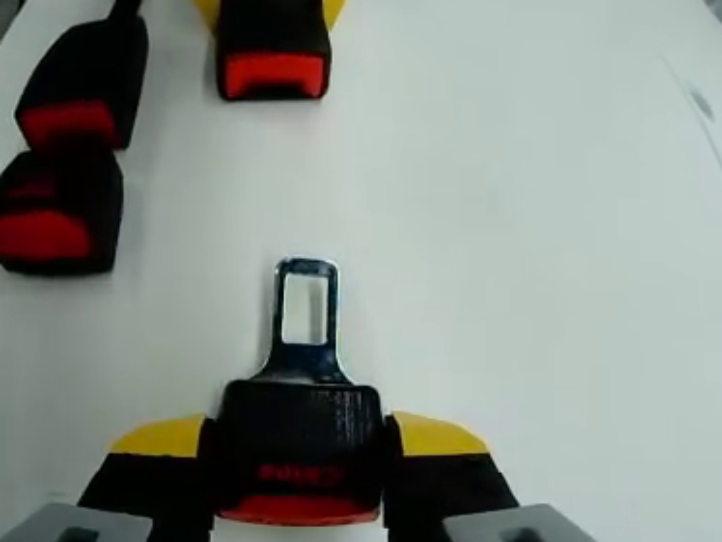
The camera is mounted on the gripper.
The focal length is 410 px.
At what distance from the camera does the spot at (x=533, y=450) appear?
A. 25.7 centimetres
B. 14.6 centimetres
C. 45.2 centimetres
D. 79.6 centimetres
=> B.
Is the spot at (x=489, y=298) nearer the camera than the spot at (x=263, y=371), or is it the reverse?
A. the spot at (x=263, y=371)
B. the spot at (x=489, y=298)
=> A.
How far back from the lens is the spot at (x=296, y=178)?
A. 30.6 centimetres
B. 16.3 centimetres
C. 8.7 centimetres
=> B.
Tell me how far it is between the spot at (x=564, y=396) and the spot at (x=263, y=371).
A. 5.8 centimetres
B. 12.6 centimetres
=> B.
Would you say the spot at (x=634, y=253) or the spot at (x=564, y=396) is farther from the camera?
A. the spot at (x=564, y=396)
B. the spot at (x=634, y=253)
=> B.
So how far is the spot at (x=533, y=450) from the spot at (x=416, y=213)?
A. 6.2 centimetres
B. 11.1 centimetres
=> B.
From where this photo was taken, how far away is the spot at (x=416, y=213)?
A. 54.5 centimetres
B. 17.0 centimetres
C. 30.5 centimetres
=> B.
